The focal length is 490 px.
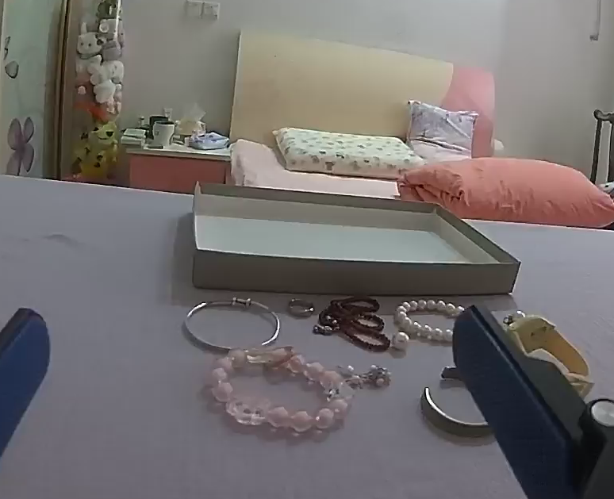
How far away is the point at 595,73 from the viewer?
9.165ft

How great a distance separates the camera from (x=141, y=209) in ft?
1.81

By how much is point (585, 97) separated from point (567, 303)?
305.3 centimetres

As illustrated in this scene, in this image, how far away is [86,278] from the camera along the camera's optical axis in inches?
15.06

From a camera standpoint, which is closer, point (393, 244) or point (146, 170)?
point (393, 244)

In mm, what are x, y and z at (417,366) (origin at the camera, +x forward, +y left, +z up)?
(347, -82, -87)

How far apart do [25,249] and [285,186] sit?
57.51 inches

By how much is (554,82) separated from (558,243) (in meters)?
2.61

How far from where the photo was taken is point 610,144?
2.51 metres

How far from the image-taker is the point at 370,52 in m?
2.37

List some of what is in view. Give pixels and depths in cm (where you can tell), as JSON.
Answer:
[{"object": "pink bead bracelet", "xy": [276, 395]}, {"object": "lilac-covered table", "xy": [17, 295], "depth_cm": 33.2}, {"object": "dark red bead string", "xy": [355, 318]}, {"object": "shallow grey box", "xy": [335, 275], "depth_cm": 42.5}, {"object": "silver bangle", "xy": [232, 322]}]

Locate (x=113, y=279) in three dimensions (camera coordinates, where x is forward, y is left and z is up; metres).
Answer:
(0.391, 0.163, -0.029)

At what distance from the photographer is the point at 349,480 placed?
0.24 metres

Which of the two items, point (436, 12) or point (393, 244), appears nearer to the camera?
point (393, 244)

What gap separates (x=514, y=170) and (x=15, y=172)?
73.70 inches

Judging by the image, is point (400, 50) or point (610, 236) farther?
point (400, 50)

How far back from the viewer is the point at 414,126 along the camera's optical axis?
2.46 m

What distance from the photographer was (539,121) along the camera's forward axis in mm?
2810
